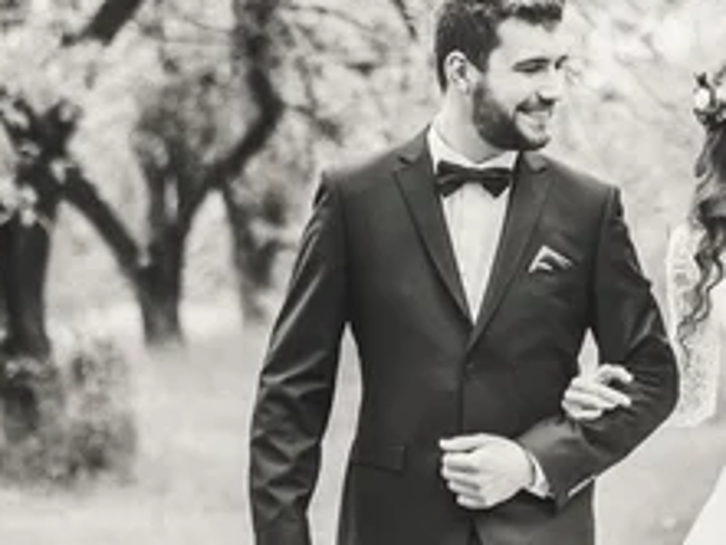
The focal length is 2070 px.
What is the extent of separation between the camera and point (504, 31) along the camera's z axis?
427 centimetres

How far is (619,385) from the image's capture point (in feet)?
14.5

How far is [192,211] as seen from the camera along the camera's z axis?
3114 centimetres

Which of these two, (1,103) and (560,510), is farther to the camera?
(1,103)

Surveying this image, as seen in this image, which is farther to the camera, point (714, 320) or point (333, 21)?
point (333, 21)

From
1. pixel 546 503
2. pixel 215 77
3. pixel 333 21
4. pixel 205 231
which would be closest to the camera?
pixel 546 503

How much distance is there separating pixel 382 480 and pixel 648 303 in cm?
69

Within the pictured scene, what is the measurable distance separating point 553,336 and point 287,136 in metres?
22.6

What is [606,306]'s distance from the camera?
176 inches

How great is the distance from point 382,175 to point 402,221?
0.11 m

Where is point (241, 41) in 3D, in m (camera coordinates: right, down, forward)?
(-0.88, -1.67, 15.04)

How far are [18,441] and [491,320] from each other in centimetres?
1170

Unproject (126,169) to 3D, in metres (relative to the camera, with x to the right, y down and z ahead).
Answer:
(-4.08, -1.78, 35.72)

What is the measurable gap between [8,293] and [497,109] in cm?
1227

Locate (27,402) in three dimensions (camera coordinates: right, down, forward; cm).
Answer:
(-259, 100, 1593)

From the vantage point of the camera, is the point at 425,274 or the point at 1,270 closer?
the point at 425,274

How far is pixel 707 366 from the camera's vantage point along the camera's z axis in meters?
5.25

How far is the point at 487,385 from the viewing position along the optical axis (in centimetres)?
439

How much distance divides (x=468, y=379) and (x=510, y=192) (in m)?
0.42

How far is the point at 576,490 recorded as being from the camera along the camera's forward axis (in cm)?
445

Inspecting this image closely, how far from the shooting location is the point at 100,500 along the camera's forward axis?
14603 mm

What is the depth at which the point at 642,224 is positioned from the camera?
12.1 m

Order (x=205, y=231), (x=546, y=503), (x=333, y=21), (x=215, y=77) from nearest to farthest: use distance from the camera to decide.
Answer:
(x=546, y=503), (x=333, y=21), (x=215, y=77), (x=205, y=231)
